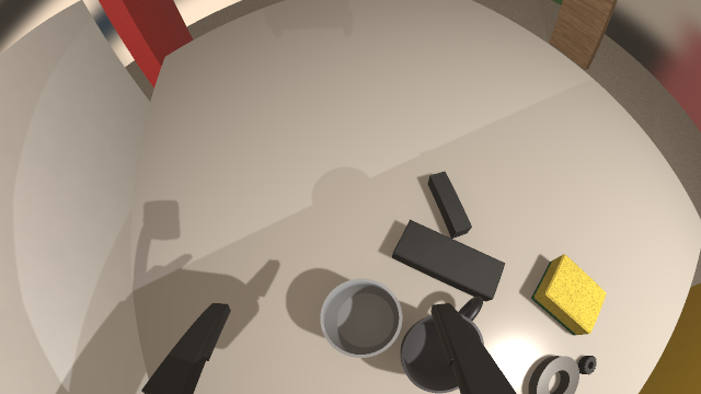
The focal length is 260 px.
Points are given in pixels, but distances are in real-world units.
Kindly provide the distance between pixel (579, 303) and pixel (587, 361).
Roughly 82 mm.
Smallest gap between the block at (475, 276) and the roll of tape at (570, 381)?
Roughly 110 mm.
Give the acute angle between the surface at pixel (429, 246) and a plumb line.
Roughly 90°.
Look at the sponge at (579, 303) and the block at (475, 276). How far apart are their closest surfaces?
Roughly 56 mm.
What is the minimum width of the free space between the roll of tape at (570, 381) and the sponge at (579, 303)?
Roughly 31 mm.
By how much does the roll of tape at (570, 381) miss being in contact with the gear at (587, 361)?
Roughly 12 mm.
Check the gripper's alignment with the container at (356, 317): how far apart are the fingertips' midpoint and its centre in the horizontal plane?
Roughly 6 mm.
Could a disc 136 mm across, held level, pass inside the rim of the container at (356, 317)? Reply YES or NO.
NO.
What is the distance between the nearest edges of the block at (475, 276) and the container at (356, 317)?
Roughly 42 mm.
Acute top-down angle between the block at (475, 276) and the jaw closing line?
Roughly 32°.
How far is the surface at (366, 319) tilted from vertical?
Roughly 90°.
